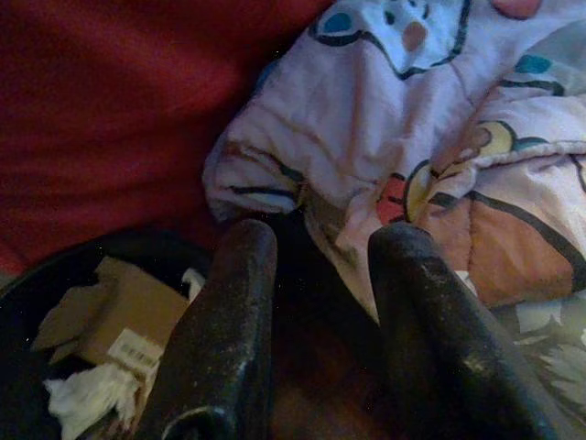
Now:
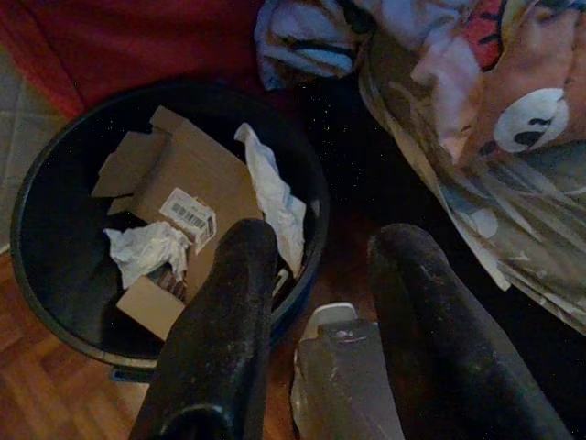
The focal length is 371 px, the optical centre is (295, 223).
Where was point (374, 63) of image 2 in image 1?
[314, 204]
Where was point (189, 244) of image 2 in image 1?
[138, 386]
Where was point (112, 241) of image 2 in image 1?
[52, 393]
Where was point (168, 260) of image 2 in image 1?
[114, 407]
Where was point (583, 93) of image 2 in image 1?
[484, 274]
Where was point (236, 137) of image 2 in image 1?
[183, 280]
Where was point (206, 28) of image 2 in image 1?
[151, 186]
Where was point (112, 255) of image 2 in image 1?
[51, 409]
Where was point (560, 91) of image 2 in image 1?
[465, 272]
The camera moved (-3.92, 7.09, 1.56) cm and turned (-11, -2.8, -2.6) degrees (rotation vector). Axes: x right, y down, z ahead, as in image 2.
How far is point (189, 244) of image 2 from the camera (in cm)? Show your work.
Match in image 1: (138, 386)
Lens distortion: small
Without the rotation = (138, 386) rotated by (11, 2.8, 2.6) degrees = (162, 298)
Disparity in y = 298 - 244 = 54 px
Pixels from centre = 298 - 223 = 75 px
Depth = (focal length * move down - pixels from centre * move ahead) / disparity = (371 * 7.09 - 75 * 1.56) / 54 = (2630.39 - 117) / 54 = 2513.39 / 54 = 46.5 cm
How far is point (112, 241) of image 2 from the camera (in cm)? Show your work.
Match in image 1: (52, 393)
Lens distortion: small
Without the rotation = (52, 393) rotated by (11, 2.8, 2.6) degrees = (86, 300)
Disparity in y = 300 - 241 = 59 px
Pixels from centre = 300 - 223 = 77 px
Depth = (focal length * move down - pixels from centre * move ahead) / disparity = (371 * 7.09 - 77 * 1.56) / 59 = (2630.39 - 120.12) / 59 = 2510.27 / 59 = 42.5 cm
